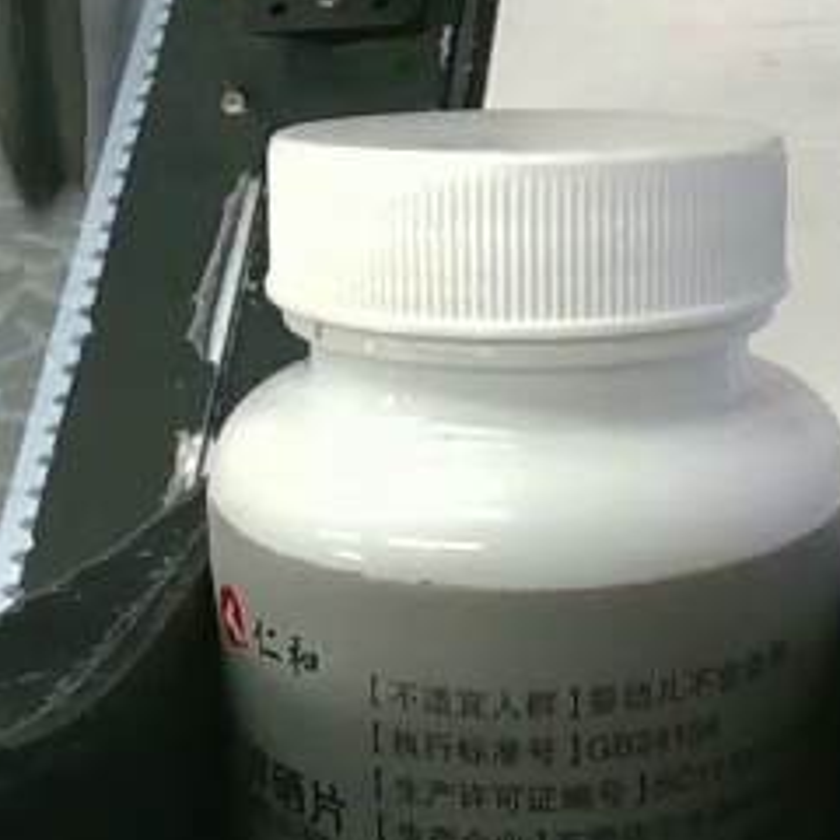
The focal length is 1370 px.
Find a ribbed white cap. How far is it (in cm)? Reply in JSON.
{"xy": [428, 225], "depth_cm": 8.6}
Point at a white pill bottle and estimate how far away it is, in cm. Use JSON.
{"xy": [530, 523], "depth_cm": 8.5}
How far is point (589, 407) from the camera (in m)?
0.089
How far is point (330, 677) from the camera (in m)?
0.089
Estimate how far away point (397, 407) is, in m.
0.091
